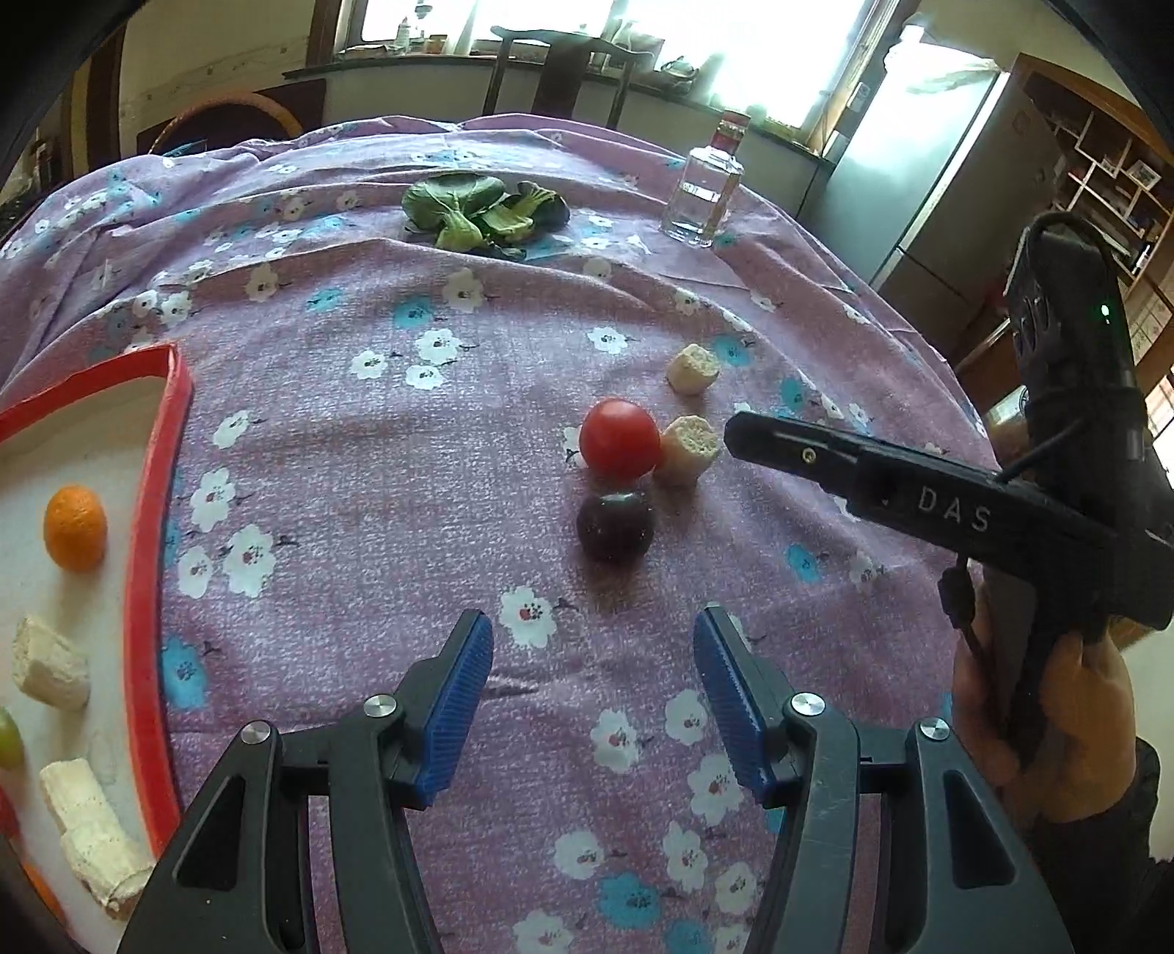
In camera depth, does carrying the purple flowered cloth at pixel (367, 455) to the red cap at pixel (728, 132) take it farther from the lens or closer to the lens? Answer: farther
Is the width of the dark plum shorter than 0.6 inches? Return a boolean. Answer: false
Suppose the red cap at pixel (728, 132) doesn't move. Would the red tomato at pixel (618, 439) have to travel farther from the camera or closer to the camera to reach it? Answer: farther
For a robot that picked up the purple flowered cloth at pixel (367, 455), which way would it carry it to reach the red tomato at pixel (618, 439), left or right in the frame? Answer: right
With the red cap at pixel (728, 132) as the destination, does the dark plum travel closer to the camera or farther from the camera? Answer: farther
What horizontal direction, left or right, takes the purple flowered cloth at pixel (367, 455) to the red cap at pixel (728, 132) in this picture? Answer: right
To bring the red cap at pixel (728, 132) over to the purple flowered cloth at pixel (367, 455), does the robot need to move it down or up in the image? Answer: down
